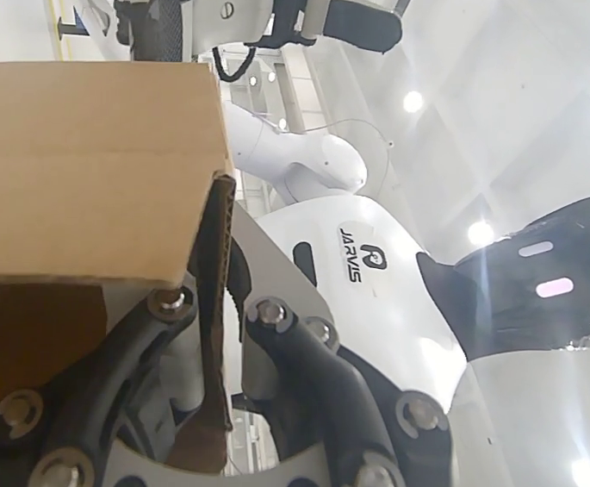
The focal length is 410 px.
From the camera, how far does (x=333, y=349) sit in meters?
0.090

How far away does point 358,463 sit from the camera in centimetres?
6.4

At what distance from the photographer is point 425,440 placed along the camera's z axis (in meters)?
0.074

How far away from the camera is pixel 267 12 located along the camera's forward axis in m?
0.216

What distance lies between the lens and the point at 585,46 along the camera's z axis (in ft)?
13.520

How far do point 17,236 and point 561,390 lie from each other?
483.0 cm

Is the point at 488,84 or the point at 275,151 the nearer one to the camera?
the point at 275,151

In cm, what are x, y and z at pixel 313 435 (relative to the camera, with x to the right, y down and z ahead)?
(0.3, 3.3, 7.5)

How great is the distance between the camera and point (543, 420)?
4.186 m

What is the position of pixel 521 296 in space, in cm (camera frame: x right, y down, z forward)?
(27.0, 6.2, 54.9)

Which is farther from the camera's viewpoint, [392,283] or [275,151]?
[275,151]

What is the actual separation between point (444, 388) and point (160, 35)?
482 millimetres

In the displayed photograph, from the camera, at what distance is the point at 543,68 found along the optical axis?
442.3 centimetres

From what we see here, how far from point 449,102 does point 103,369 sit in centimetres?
579.8

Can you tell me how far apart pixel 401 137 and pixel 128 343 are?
6.095 metres

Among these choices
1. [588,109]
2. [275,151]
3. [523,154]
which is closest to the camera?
[275,151]

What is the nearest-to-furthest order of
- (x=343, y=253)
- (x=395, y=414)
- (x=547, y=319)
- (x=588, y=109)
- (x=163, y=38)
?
(x=395, y=414) < (x=163, y=38) < (x=343, y=253) < (x=547, y=319) < (x=588, y=109)

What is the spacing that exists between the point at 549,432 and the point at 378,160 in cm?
354.4

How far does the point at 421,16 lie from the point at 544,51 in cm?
176.8

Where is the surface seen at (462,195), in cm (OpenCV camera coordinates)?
(192.9, -56.9, 511.6)

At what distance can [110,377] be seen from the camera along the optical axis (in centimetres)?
7.2

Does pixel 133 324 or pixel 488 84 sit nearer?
pixel 133 324

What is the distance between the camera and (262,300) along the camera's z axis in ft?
0.313
